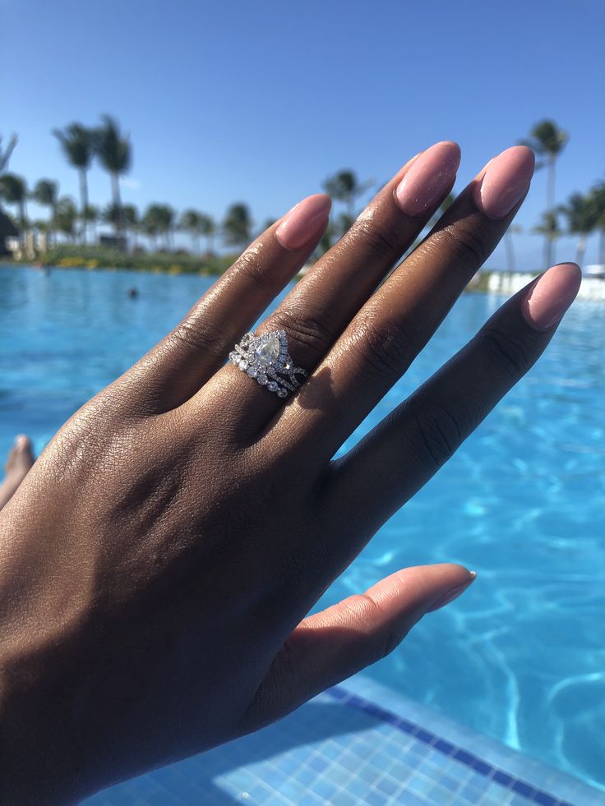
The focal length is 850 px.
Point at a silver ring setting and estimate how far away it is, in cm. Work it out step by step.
Position in the image: (268, 362)
Endpoints: (241, 340), (298, 386)
Size in pixels = sqrt((298 - 241)^2 + (386 - 340)^2) = 73 px
Actual size: about 1.9 cm
Depth = focal length * actual size / size in pixels = 850 * 1.9 / 73 = 22.1 cm
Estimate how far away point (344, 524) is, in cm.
22.1
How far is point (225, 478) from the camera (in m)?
0.213
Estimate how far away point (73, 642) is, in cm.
20.7
